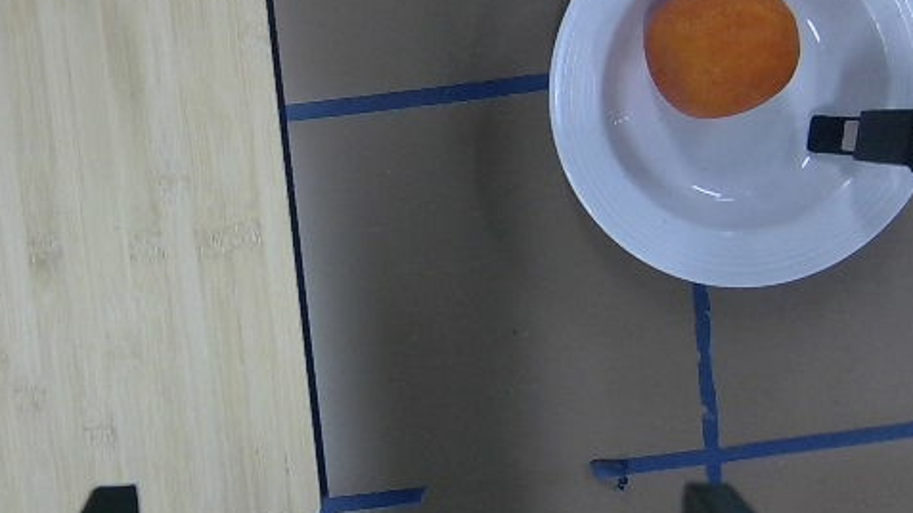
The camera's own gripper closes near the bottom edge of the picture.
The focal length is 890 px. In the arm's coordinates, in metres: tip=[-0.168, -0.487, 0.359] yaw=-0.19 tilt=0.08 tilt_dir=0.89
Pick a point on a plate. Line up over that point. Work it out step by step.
Plate: pixel (722, 203)
Spot straight below the gripper: (337, 259)
Gap right in the image ≈ 0.224 m
Gap up in the image ≈ 0.029 m
Image right, in the arm's axes = (cos(yaw), sin(yaw)) = (cos(-0.19), sin(-0.19)) = (0.982, -0.189)
Image up, in the arm's axes = (-sin(yaw), cos(yaw)) = (0.189, 0.982)
Move = gap right × image right + gap up × image up = 0.224 × (0.982, -0.189) + 0.029 × (0.189, 0.982) = (0.225, -0.014) m
Goal = tip + move = (-0.168, -0.487) + (0.225, -0.014) = (0.057, -0.501) m
Length of the move = √(0.225² + (-0.014)²) = 0.225 m
Lined up already (within 0.02 m)? 0.225 ≥ 0.02, so no
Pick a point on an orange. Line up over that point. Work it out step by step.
Orange: pixel (722, 46)
Spot straight below the gripper: (337, 259)
Gap right in the image ≈ 0.198 m
Gap up in the image ≈ 0.113 m
Image right, in the arm's axes = (cos(yaw), sin(yaw)) = (cos(-0.19), sin(-0.19)) = (0.982, -0.189)
Image up, in the arm's axes = (-sin(yaw), cos(yaw)) = (0.189, 0.982)
Move = gap right × image right + gap up × image up = 0.198 × (0.982, -0.189) + 0.113 × (0.189, 0.982) = (0.216, 0.074) m
Goal = tip + move = (-0.168, -0.487) + (0.216, 0.074) = (0.048, -0.413) m
Length of the move = √(0.216² + 0.074²) = 0.228 m
Lined up already (within 0.02 m)? 0.228 ≥ 0.02, so no
